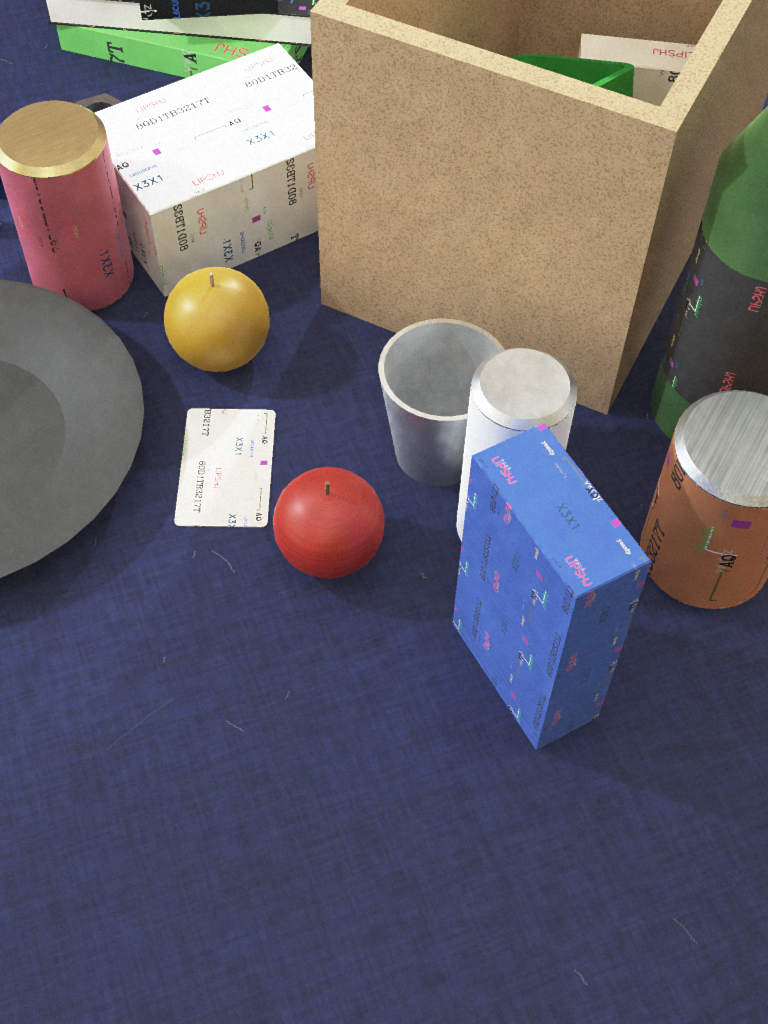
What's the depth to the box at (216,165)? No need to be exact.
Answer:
~0.83 meters
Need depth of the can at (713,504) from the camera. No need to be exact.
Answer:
~0.66 meters
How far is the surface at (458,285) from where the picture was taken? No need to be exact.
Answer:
~0.79 meters
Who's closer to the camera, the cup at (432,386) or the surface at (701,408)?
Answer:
the surface at (701,408)
